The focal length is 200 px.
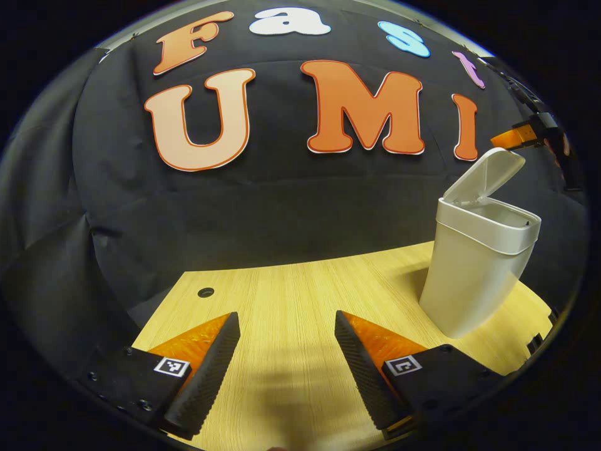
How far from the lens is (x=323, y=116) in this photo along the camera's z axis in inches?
19.28

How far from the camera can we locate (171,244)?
0.643 meters

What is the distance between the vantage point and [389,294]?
52.4 centimetres

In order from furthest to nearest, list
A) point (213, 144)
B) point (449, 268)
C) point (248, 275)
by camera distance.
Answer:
point (248, 275) > point (213, 144) > point (449, 268)

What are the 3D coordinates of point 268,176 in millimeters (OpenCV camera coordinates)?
(-92, -161, 563)

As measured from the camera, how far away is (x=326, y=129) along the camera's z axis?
0.510 metres

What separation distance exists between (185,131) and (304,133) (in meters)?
0.350

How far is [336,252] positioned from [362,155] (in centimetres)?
39.2

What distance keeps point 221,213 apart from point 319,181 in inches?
12.97

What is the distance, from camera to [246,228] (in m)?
0.640

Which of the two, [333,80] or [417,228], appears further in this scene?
[417,228]

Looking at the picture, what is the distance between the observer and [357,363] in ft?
0.297

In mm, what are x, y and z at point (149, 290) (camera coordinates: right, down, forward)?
(-577, 287, 576)

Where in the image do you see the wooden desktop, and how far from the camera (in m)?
(288,300), 0.544 m

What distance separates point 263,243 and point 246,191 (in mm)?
210

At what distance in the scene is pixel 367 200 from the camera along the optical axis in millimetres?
633

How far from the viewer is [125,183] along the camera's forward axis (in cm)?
47.8

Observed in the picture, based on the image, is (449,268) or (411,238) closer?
(449,268)
